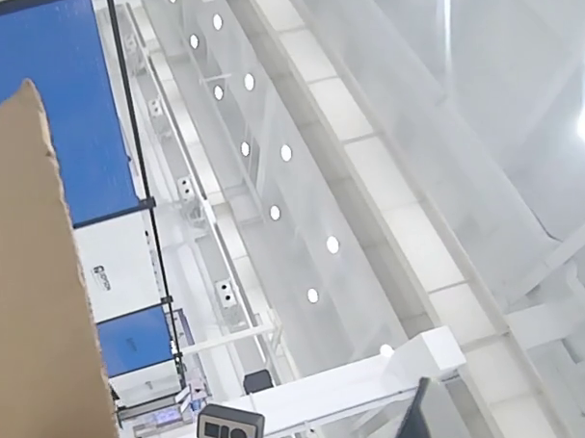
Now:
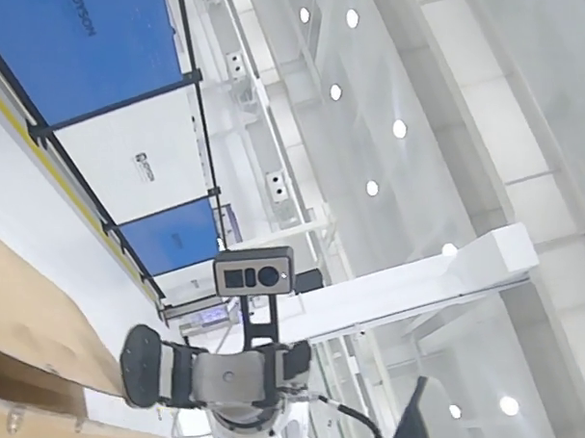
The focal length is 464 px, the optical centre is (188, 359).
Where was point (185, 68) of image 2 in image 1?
[140, 193]
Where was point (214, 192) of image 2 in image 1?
[166, 299]
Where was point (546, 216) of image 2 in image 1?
[467, 319]
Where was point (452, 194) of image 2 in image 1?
[382, 302]
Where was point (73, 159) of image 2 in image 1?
hidden
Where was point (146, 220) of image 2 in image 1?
[103, 325]
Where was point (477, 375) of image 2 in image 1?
out of view
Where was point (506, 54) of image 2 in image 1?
[418, 184]
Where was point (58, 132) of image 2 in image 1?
hidden
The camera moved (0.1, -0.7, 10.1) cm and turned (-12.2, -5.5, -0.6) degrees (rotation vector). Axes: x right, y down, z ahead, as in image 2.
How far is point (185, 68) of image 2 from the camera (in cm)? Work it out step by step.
Same point in image 1: (140, 193)
Lens distortion: too large to triangulate
Estimated depth ≈ 264.1 cm
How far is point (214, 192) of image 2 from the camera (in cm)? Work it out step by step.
Same point in image 1: (166, 299)
Lens distortion: small
Without the rotation = (166, 299) rotated by (12.2, 5.5, 0.6) degrees = (212, 194)
Shift in x = 212 − 214 = -2 px, too small to triangulate
Estimated depth ≈ 386.2 cm
